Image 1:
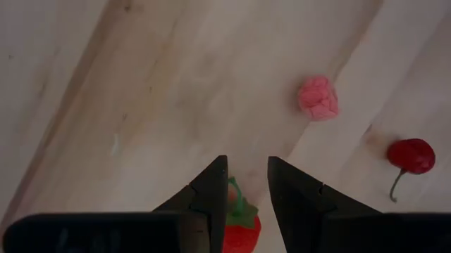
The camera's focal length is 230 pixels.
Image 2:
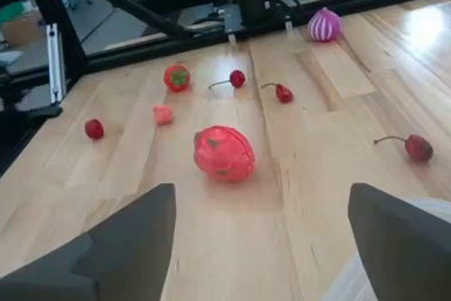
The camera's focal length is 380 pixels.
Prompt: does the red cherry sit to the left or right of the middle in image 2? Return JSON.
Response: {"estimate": "left"}

